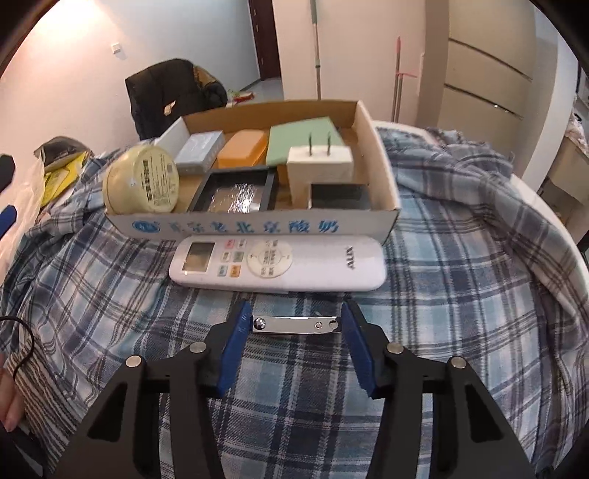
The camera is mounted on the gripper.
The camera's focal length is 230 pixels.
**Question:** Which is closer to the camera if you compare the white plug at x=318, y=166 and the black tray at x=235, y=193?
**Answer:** The white plug

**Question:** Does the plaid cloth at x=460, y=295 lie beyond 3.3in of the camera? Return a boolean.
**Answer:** True

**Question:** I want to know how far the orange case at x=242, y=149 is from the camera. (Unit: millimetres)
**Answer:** 211mm

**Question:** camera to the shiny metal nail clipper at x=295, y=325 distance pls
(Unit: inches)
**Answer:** 4.9in

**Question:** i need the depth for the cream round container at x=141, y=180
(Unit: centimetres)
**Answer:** 14.4cm

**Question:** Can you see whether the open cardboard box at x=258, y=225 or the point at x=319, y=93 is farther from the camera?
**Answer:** The point at x=319, y=93

